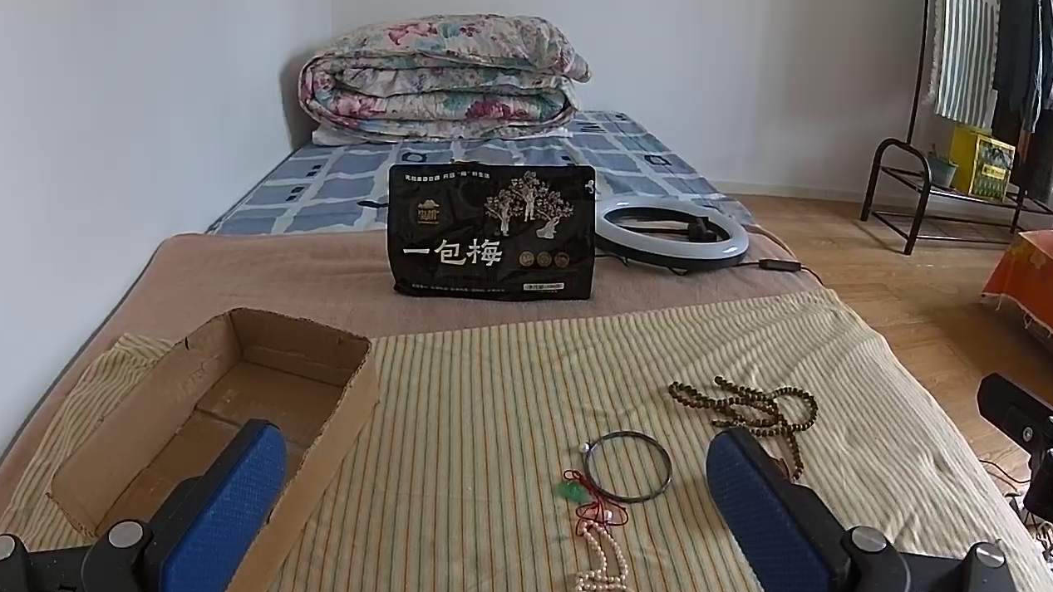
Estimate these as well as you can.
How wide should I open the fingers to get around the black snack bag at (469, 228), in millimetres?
roughly 151 millimetres
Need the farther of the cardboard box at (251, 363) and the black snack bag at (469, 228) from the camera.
The black snack bag is farther.
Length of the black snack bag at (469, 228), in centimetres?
Somewhere around 23.3 centimetres.
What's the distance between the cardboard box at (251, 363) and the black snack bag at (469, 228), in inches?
~11.0 inches
